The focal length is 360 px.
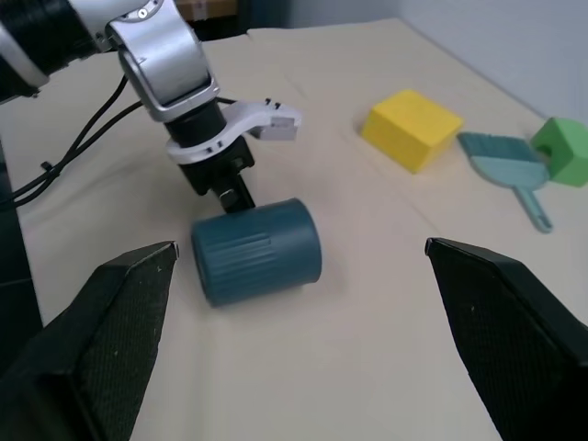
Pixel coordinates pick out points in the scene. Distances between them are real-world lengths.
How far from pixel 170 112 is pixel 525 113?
0.638 meters

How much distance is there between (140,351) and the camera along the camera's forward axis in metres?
0.075

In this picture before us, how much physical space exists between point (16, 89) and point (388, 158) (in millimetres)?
405

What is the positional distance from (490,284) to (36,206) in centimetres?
40.2

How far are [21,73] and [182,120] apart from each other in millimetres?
99

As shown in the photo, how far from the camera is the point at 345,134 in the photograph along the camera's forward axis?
50.9 cm

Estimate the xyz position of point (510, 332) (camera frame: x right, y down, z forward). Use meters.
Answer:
(0.041, 0.021, 0.066)

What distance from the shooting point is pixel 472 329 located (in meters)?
0.079

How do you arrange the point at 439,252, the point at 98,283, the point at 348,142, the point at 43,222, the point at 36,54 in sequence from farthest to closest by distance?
the point at 348,142 → the point at 43,222 → the point at 36,54 → the point at 439,252 → the point at 98,283

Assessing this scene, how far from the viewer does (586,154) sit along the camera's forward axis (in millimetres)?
493

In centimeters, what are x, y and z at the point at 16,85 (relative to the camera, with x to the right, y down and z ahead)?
(-17.2, -8.5, 22.8)

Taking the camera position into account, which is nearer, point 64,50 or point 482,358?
point 482,358

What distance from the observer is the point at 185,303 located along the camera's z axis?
320mm

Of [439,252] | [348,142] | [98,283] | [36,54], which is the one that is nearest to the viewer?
[98,283]

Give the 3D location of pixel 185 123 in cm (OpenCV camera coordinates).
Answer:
(-7.4, -6.9, 25.9)

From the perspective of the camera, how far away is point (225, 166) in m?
0.292

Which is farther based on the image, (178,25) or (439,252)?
(178,25)

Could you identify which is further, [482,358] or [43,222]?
[43,222]

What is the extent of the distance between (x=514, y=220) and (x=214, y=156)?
15.04 inches

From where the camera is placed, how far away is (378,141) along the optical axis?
0.488m

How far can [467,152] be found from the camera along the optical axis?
0.526 meters

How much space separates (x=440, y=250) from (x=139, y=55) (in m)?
0.216

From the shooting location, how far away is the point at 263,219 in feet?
0.969
